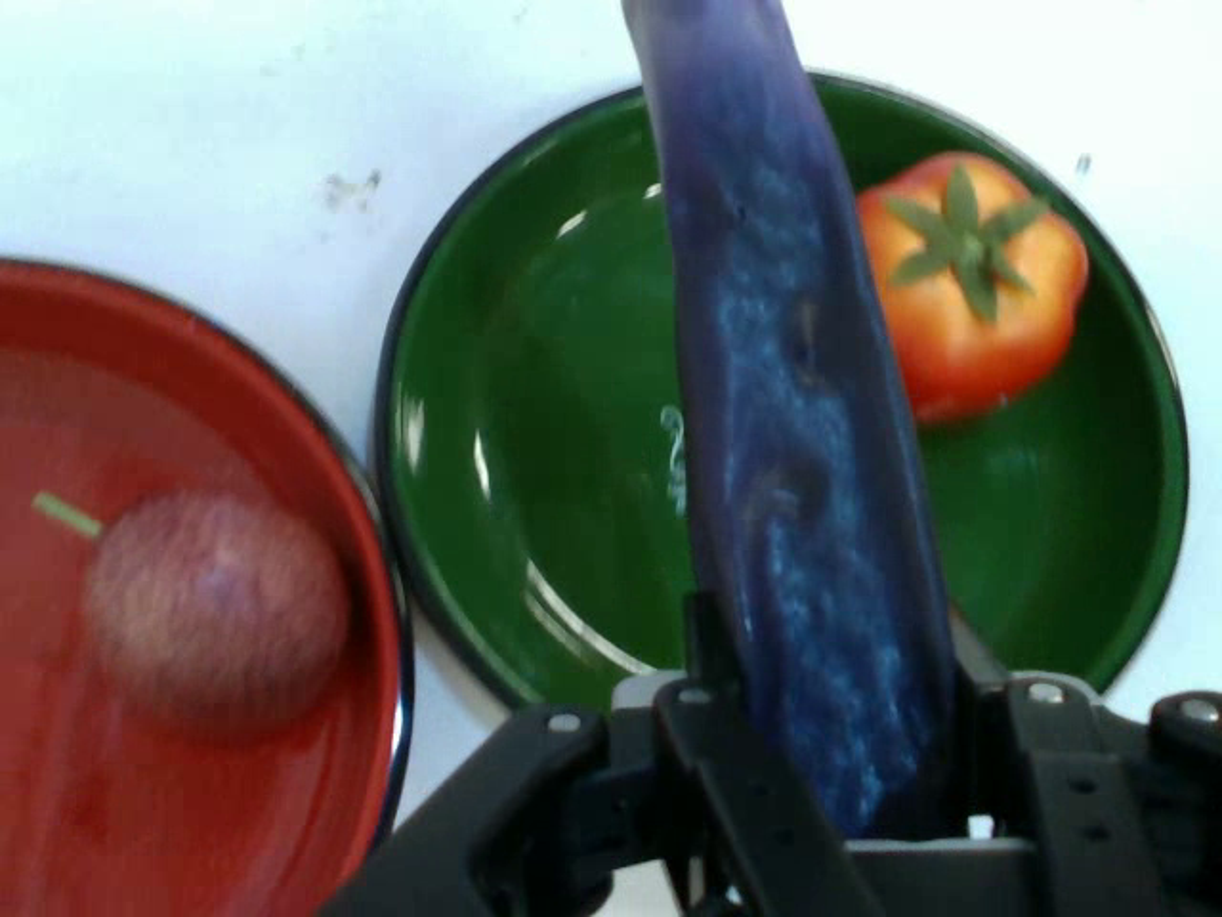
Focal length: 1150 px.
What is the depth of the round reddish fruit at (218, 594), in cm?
27.7
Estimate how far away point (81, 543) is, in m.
0.327
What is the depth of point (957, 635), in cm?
15.6
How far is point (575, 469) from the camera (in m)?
0.340
